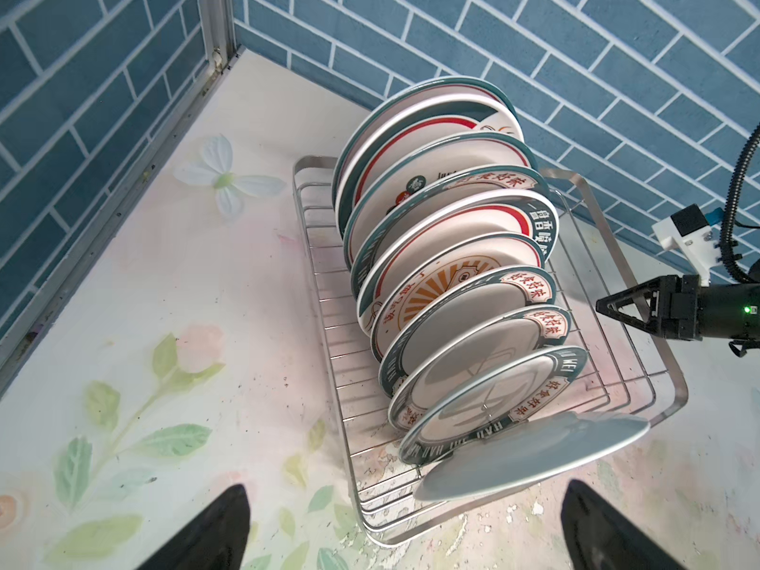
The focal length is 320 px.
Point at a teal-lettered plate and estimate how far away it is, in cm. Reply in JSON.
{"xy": [509, 171], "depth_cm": 25.0}
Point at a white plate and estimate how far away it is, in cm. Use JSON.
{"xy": [550, 375], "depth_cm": 26.8}
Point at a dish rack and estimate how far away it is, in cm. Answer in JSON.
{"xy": [623, 371], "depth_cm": 51.1}
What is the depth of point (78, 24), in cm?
28.6
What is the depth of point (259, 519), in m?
0.282
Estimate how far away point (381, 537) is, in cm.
31.2
